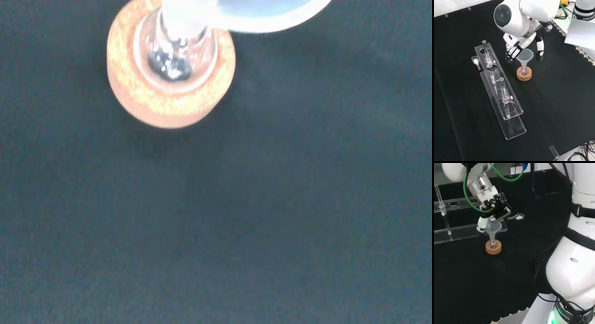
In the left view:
- quick q: the spot at pixel column 105, row 253 under 60 cm from the cam? Return a boolean.
- True
- Is the flask at column 178, row 51 more than 50 cm from where the picture was taken? Return a boolean.
- False
- Based on this photo, what's the distance between the spot at pixel column 157, row 121 and the flask at column 178, row 51? [cm] No need to be exact.
- 5 cm.
- What distance is the spot at pixel column 54, row 259 from the camera at? [cm] No need to be exact.
- 24 cm.
- What distance separates the spot at pixel column 165, row 85 from the camera? [cm] No need to be exact.
- 25 cm.
